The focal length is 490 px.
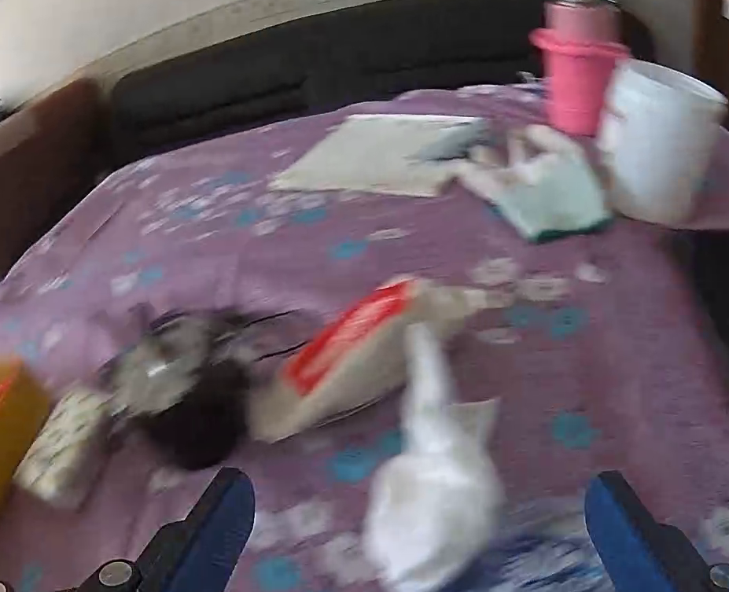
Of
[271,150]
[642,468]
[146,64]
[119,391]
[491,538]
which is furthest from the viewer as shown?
[146,64]

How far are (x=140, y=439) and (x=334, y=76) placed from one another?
1.335m

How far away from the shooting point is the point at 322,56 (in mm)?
1362

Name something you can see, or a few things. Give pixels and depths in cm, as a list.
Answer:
- crumpled white bag (435, 492): 15.8 cm

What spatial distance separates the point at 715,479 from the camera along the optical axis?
0.531 feet

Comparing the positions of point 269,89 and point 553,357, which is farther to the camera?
point 269,89

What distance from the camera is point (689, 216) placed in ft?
0.999

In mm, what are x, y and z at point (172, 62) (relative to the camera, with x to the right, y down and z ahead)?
(-700, -842, 1493)

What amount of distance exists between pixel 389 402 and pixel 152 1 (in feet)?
6.244

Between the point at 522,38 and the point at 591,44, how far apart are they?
1051 mm

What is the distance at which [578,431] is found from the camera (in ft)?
0.666

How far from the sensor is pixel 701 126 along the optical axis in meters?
0.254

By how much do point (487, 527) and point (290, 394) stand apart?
0.118 meters

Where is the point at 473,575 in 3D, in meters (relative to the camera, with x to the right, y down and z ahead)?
(0.035, 0.094, 0.140)

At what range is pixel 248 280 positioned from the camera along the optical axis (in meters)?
0.359

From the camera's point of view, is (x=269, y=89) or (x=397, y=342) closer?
(x=397, y=342)

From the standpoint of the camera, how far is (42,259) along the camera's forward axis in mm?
527

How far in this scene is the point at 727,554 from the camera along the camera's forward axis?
0.134 meters
